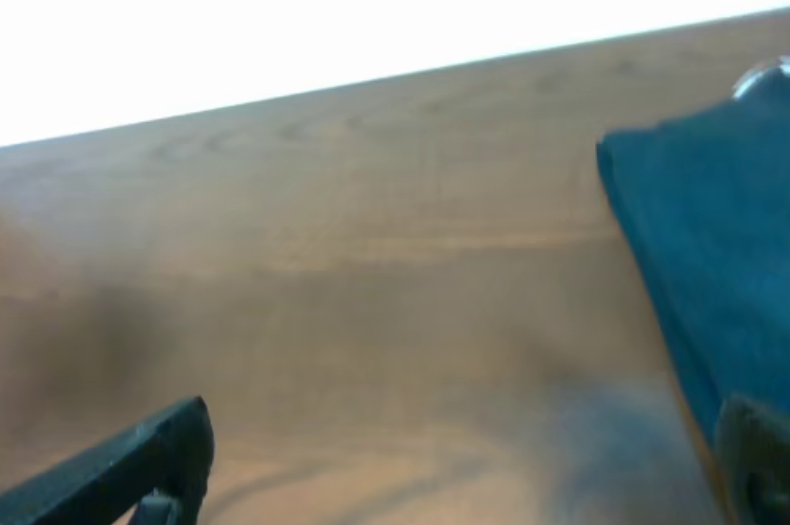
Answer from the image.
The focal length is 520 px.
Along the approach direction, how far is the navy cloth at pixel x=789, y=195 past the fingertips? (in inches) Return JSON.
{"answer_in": 10.8}
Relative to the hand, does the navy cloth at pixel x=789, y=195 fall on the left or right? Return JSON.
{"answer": "right"}
